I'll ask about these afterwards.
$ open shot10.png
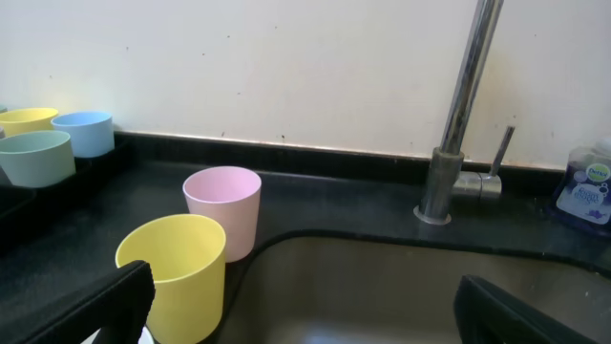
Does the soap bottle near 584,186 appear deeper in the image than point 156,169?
No.
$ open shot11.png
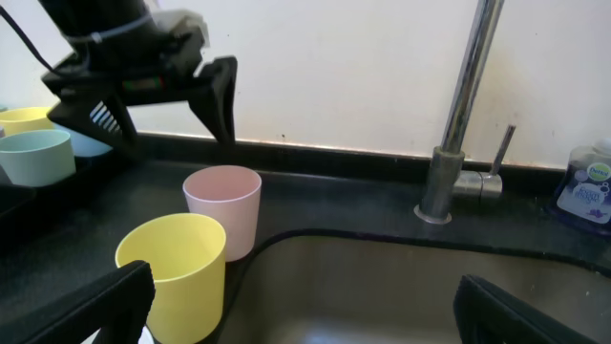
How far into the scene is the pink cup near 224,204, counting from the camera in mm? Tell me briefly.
Looks like 282 millimetres.
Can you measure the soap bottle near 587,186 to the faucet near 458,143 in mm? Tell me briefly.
Around 188 millimetres, point to point.
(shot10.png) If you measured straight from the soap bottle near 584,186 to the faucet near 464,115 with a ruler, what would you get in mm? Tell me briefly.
Estimated: 202 millimetres.
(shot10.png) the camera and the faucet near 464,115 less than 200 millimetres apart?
No.
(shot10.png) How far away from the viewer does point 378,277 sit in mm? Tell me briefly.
Roughly 385 millimetres from the viewpoint.
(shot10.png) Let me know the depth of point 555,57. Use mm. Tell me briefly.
The camera is 413 millimetres from point 555,57.
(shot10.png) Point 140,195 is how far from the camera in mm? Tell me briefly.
It's 437 millimetres away.
